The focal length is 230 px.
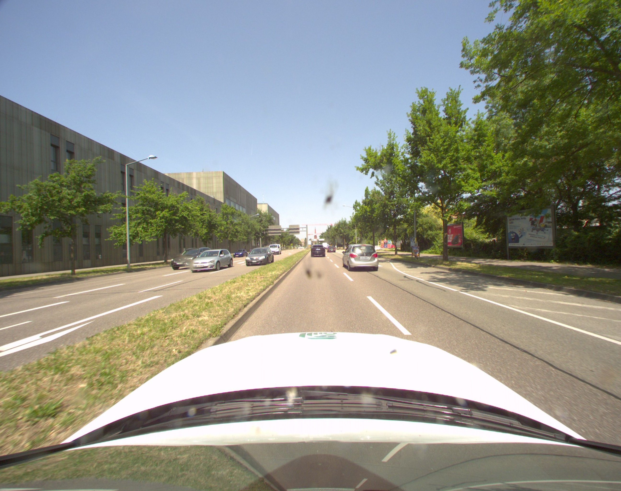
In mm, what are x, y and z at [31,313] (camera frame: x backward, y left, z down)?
(-5922, 7207, 1754)

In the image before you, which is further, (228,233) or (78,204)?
(228,233)

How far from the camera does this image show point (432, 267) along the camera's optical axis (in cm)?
1484

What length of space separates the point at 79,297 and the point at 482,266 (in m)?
18.5

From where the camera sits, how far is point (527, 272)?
1037 centimetres

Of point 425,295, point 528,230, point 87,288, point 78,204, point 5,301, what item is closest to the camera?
point 425,295

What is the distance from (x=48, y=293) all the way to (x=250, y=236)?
46.7 metres

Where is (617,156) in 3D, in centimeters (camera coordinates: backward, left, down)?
(-901, -1173, -334)

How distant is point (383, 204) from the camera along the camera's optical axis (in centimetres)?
2454

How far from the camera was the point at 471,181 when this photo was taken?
13236mm

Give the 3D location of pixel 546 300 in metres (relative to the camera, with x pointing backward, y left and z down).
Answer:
(-5.99, -5.96, 1.42)

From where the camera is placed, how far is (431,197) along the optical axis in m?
14.3

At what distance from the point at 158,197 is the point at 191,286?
2131 cm

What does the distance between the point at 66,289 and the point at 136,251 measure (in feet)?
78.7

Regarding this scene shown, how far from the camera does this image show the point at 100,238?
25.7m

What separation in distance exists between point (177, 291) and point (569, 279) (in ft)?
45.2

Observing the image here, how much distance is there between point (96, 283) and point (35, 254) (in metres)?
14.0

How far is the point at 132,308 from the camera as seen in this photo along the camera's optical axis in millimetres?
5877

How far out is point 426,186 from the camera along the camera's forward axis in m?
14.6

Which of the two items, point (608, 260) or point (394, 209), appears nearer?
point (608, 260)

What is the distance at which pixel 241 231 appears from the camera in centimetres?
5804

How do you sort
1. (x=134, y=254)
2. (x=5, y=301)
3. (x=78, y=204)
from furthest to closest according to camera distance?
(x=134, y=254), (x=78, y=204), (x=5, y=301)

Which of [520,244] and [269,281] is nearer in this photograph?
[269,281]
